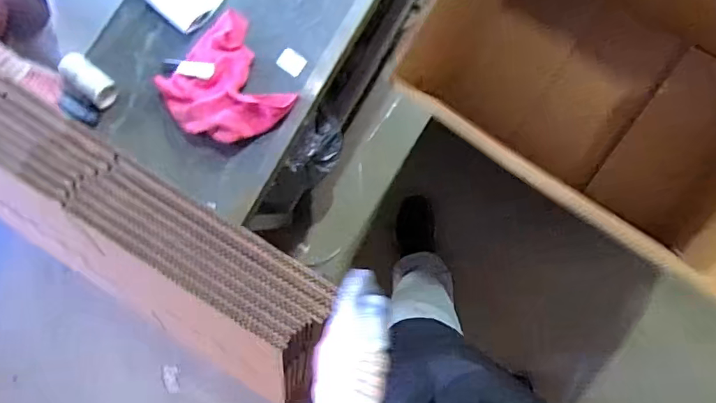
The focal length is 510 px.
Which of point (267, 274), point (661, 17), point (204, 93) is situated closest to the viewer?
point (267, 274)

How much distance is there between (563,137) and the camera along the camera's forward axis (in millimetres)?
1120

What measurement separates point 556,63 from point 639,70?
161mm

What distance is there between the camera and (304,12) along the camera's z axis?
0.811 m

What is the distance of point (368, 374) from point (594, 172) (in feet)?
2.953

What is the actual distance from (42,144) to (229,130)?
0.248 meters

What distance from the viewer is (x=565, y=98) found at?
43.01 inches

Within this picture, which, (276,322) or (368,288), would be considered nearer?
(368,288)

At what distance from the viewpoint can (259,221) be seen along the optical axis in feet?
3.395

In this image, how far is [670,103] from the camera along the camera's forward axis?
1027 millimetres

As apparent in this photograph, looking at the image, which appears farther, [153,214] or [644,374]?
[644,374]

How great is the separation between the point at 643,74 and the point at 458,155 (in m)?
0.404

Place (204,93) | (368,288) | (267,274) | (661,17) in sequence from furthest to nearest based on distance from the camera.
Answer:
(661,17) → (204,93) → (267,274) → (368,288)

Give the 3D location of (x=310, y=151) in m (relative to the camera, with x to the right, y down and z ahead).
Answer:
(-0.083, -0.088, 0.900)

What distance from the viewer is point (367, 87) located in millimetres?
1117

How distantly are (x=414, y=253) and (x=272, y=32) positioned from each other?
0.555 m

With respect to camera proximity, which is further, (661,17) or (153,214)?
(661,17)

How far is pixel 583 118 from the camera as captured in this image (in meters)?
1.098

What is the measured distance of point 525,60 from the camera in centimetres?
108.4

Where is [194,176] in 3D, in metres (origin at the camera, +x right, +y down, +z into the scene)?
(-0.260, -0.040, 0.813)

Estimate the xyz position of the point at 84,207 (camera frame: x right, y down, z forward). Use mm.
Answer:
(-372, 9, 699)

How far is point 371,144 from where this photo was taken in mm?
1221

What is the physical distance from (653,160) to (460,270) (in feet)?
1.558
